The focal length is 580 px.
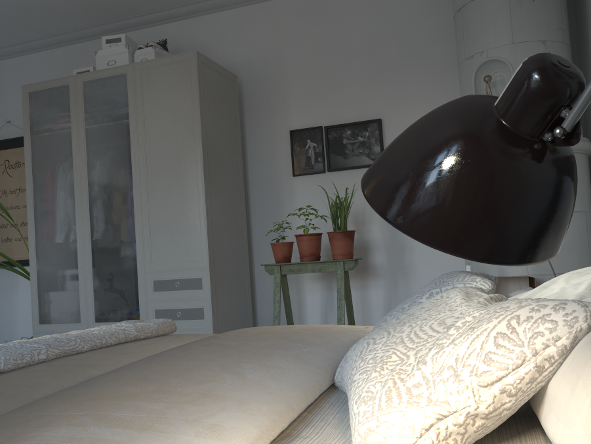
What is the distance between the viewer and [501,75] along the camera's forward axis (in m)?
3.27

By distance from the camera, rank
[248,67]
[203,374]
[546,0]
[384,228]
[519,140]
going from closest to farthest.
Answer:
[519,140]
[203,374]
[546,0]
[384,228]
[248,67]

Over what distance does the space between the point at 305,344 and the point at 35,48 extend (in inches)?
185

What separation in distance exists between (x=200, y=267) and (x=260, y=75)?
63.2 inches

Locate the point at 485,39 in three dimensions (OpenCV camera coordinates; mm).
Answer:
(1047, -1008, 3218)

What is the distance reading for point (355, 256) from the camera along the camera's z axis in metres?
4.13

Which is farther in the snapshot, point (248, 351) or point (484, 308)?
point (248, 351)

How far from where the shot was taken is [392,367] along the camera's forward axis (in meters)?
0.85

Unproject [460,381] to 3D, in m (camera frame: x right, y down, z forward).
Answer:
(0.21, 0.20, 0.74)

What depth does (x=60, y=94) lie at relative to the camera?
7.10 m

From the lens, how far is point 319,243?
12.2ft

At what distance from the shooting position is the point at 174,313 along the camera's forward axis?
3757 mm

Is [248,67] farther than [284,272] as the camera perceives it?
Yes

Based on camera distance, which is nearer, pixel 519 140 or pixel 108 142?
pixel 519 140

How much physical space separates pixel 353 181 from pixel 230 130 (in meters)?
0.95

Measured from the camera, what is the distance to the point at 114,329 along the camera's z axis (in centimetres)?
204

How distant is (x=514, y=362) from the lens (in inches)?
28.9

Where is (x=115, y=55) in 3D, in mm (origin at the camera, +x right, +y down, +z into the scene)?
(-1276, -1176, 4135)

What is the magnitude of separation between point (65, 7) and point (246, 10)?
4.53ft

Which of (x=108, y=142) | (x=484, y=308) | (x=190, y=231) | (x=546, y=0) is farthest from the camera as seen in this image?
(x=108, y=142)

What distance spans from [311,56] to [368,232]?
1361 millimetres

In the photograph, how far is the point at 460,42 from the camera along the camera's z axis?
340cm

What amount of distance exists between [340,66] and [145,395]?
355 cm
